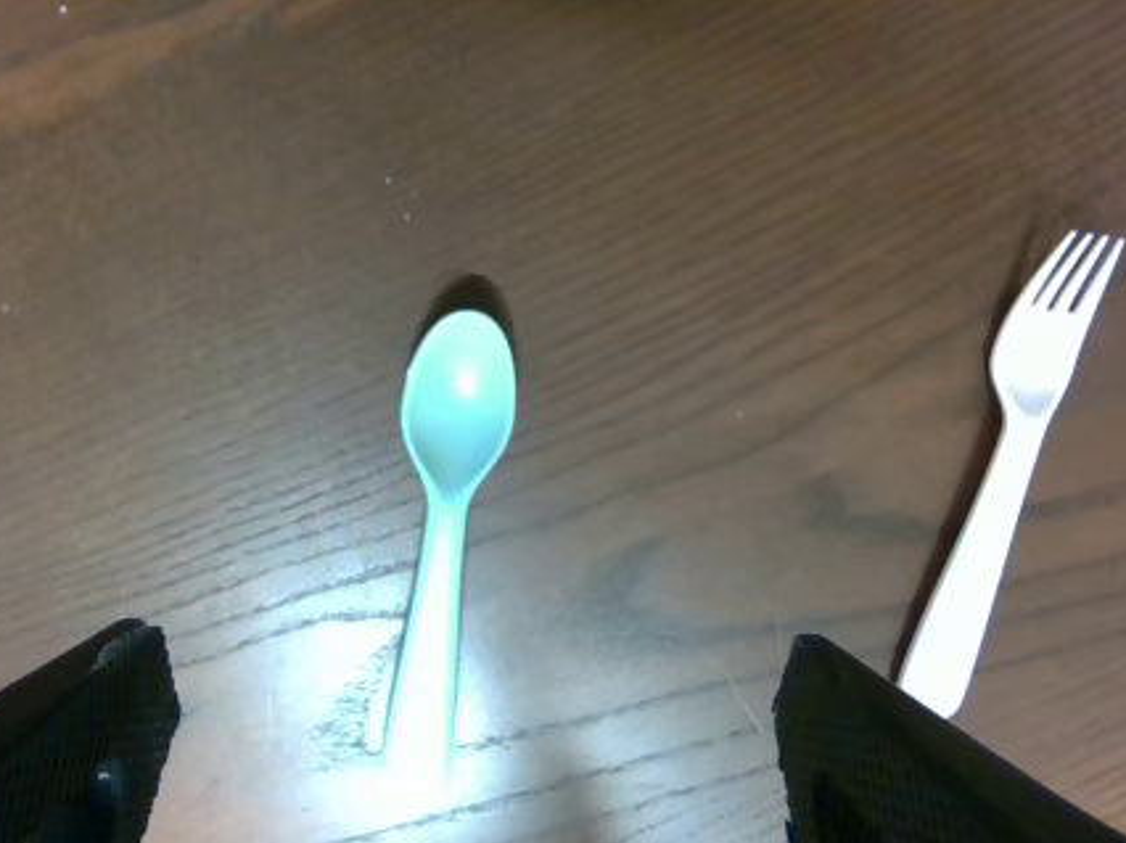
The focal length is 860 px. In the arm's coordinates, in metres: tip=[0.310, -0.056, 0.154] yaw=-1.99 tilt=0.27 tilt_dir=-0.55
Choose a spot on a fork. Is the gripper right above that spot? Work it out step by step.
Fork: at (1042, 334)
Spot straight below the gripper: (445, 419)
Error right in the picture ~ 0.175 m
Error up in the picture ~ 0.025 m
Picture right, in the arm's axes = (cos(yaw), sin(yaw)) = (cos(-1.99), sin(-1.99)) = (-0.407, -0.913)
Picture up, in the arm's axes = (-sin(yaw), cos(yaw)) = (0.913, -0.407)
Move = error right * picture right + error up * picture up = 0.175 * (-0.407, -0.913) + 0.025 * (0.913, -0.407) = (-0.048, -0.170) m
Goal = tip + move = (0.310, -0.056) + (-0.048, -0.170) = (0.262, -0.226) m
Length of the move = sqrt((-0.048)**2 + (-0.170)**2) = 0.177 m
Lined up (within 0.02 m)? 0.177 >= 0.02, so no
